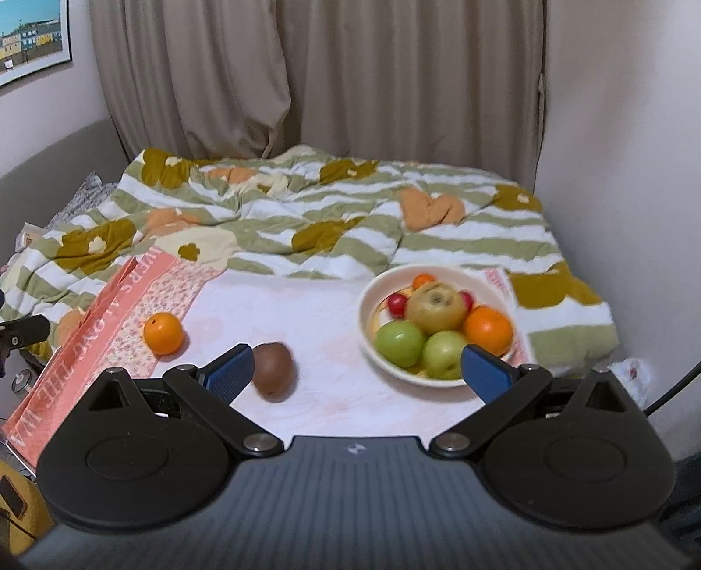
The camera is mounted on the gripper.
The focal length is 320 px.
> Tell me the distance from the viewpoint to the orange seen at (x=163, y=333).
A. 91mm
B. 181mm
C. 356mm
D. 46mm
C
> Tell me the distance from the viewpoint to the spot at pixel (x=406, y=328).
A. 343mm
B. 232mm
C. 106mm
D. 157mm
A
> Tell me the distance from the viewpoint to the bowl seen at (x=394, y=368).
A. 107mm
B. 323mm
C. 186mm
B
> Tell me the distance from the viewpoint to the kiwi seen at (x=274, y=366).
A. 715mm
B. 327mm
B
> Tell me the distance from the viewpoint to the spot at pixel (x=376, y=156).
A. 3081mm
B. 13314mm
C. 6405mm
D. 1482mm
D
